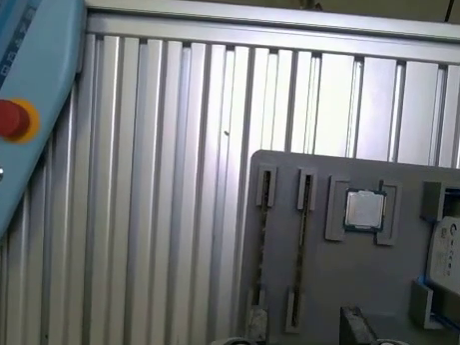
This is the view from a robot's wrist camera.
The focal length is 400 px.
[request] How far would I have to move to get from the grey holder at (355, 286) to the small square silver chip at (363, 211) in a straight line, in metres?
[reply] 0.071 metres
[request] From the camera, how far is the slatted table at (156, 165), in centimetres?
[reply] 36.4 centimetres
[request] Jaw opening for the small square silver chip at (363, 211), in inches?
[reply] 1.3 inches
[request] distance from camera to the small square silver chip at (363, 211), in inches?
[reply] 13.7 inches
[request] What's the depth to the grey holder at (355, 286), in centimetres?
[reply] 36.5 centimetres
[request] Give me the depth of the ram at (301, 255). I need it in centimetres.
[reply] 35.8 centimetres
